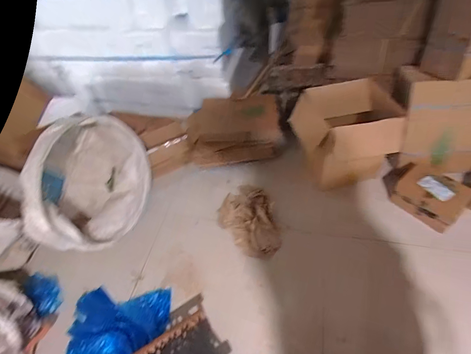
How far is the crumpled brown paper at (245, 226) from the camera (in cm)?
144.1
